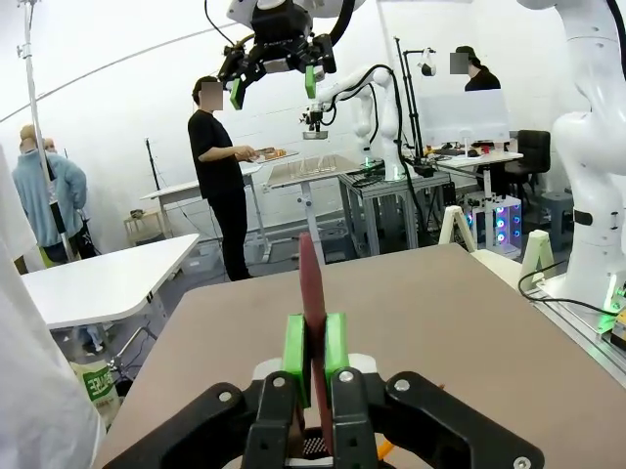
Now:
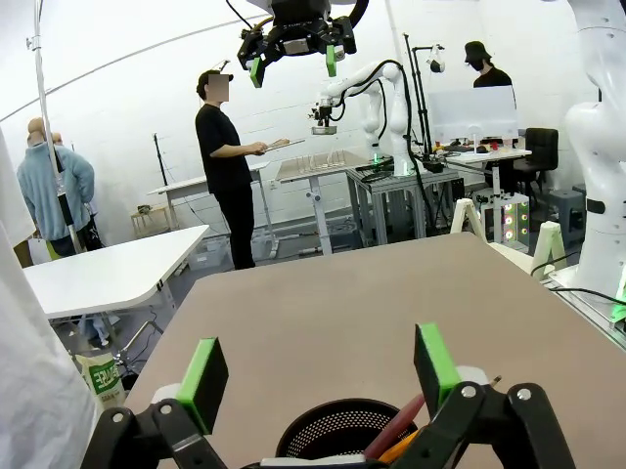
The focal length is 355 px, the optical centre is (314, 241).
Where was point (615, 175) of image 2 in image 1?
[604, 186]
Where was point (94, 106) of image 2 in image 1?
[86, 110]
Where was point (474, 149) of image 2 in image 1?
[466, 153]
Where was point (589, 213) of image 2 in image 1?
[576, 224]
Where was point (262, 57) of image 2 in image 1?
[242, 77]
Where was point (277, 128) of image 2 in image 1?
[269, 132]
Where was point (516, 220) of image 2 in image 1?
[508, 223]
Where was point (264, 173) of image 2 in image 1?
[256, 177]
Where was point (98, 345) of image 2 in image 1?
[92, 350]
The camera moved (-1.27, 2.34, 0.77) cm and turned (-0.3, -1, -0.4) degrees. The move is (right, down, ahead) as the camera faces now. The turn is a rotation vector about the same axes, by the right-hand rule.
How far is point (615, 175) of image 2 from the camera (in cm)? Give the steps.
Same point in image 1: (604, 186)
Lens distortion: too large to triangulate
Depth ≈ 48.6 cm
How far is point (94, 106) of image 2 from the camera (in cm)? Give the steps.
Same point in image 1: (86, 110)
Lens distortion: too large to triangulate
Depth ≈ 386.4 cm
